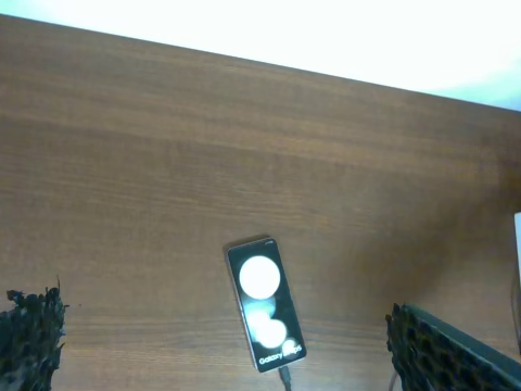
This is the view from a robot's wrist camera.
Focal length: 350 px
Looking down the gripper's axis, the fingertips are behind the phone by 28.5 centimeters.
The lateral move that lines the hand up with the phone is 4.6 centimeters to the right.
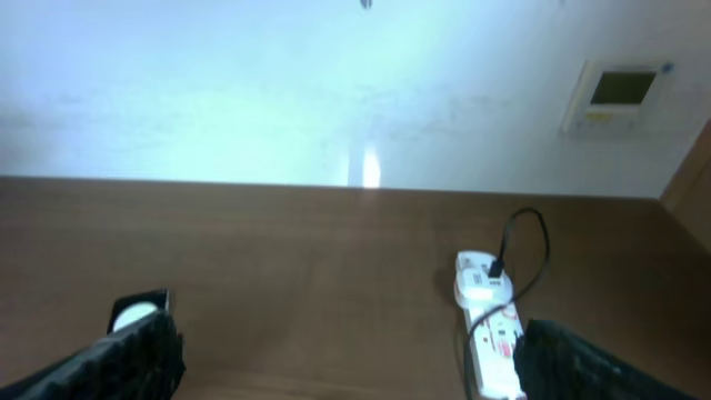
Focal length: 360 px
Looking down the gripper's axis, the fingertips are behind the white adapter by 29.4 centimeters.
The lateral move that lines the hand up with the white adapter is 16.3 centimeters to the right.
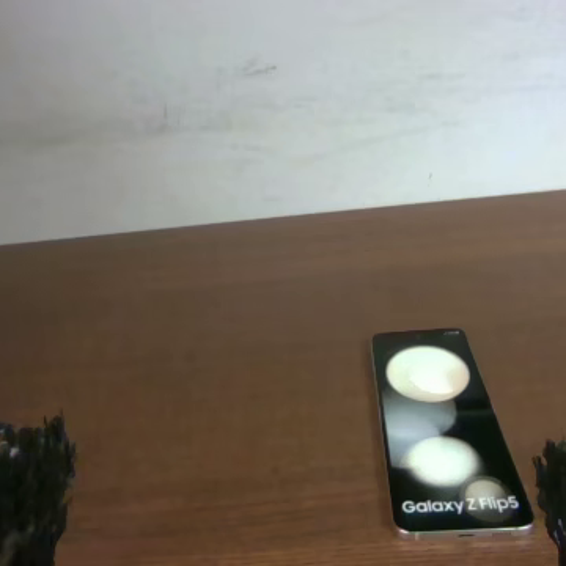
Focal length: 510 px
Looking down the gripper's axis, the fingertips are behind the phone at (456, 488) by 12.7 centimeters.
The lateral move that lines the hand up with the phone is 7.7 centimeters to the right.
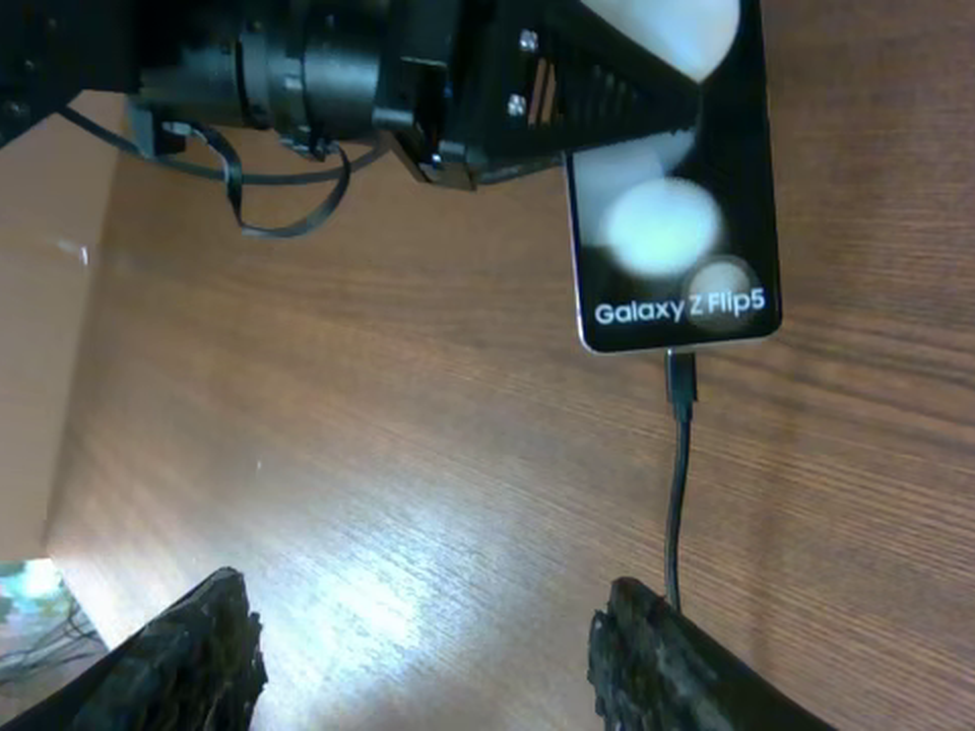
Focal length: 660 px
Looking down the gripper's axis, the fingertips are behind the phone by 16.8 centimeters.
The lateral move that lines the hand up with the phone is 8.4 centimeters to the right.
